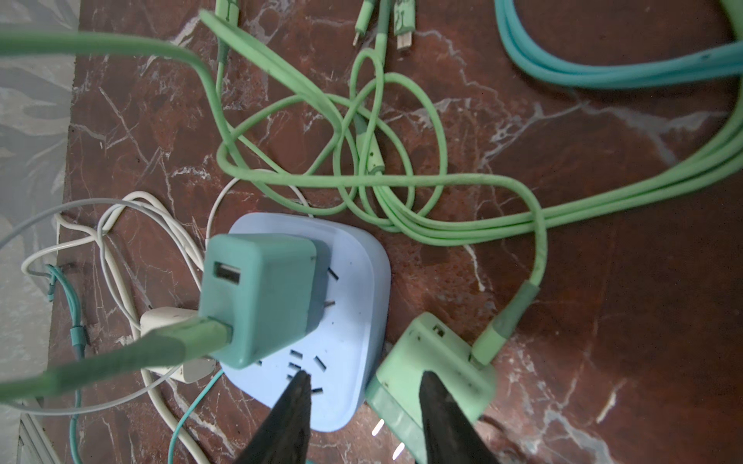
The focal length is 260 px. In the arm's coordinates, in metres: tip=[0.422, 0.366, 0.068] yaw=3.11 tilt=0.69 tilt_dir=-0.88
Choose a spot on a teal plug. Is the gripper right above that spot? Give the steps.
Teal plug: at (259, 279)
Going straight down, the gripper lands at: (389, 352)
Error right in the picture ≈ -0.023 m
Error up in the picture ≈ 0.036 m
Picture right, in the arm's axes = (cos(yaw), sin(yaw)) = (cos(3.11), sin(3.11)) = (-1.000, 0.032)
Picture up, in the arm's axes = (-sin(yaw), cos(yaw)) = (-0.032, -1.000)
Move = error right × picture right + error up × picture up = -0.023 × (-1.000, 0.032) + 0.036 × (-0.032, -1.000) = (0.022, -0.037) m
New position = tip + move = (0.422, 0.366) + (0.022, -0.037) = (0.444, 0.329) m
Distance to move = √(0.022² + (-0.037)²) = 0.043 m
Lined up (within 0.02 m)? 0.043 ≥ 0.02, so no
